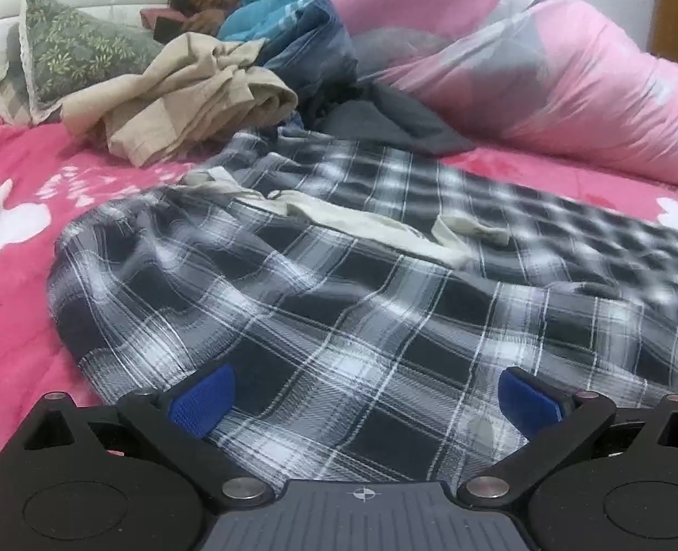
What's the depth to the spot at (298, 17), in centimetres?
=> 43.2 centimetres
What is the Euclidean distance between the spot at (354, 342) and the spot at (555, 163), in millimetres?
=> 557 millimetres
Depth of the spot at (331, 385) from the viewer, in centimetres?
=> 15.1 centimetres
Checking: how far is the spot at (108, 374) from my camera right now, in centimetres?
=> 13.1 centimetres
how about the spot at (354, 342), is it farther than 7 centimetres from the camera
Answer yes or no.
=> yes
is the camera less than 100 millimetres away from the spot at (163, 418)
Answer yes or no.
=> yes
